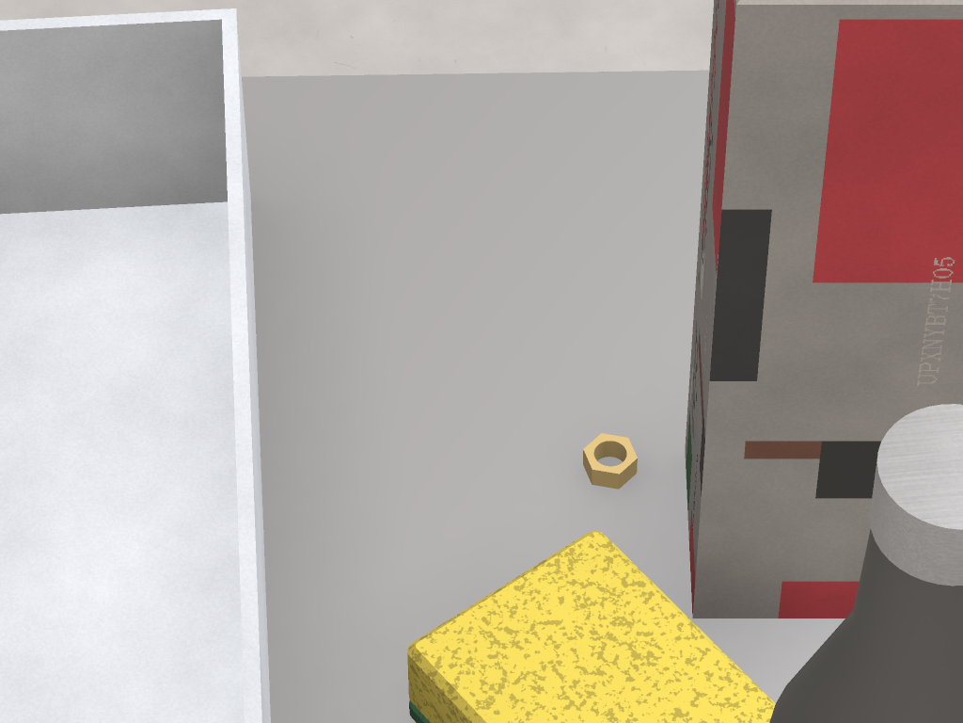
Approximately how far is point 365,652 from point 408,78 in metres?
0.210

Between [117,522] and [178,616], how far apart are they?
1.40 inches

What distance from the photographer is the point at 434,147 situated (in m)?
1.029

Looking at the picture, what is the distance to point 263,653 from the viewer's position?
33.89 inches

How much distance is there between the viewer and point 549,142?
103.0cm

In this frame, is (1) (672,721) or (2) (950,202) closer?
(2) (950,202)

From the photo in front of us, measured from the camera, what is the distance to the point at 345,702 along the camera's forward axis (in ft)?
2.956

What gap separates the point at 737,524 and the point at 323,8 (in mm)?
1323

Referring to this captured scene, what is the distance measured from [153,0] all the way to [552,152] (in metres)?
1.184

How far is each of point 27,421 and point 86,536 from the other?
4.4 cm

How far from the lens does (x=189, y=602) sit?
918mm

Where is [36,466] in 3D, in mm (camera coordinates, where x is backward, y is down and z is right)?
(-948, 28, -120)

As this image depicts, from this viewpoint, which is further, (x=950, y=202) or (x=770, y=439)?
(x=770, y=439)

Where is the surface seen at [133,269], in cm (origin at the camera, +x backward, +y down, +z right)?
(-99.4, -2.6, -9.8)

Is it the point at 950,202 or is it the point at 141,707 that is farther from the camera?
the point at 141,707

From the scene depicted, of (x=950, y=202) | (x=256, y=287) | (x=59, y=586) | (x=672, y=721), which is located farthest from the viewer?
(x=256, y=287)

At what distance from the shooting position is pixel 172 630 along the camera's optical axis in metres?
0.912

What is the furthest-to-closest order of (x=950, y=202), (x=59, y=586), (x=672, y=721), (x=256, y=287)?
(x=256, y=287) > (x=59, y=586) > (x=672, y=721) > (x=950, y=202)

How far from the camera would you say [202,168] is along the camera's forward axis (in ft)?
3.281

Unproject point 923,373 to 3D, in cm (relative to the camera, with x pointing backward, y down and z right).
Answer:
(-84.2, 0.3, 10.6)

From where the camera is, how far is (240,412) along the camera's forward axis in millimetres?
866

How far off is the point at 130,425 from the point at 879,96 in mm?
271

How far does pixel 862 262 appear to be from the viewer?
812mm
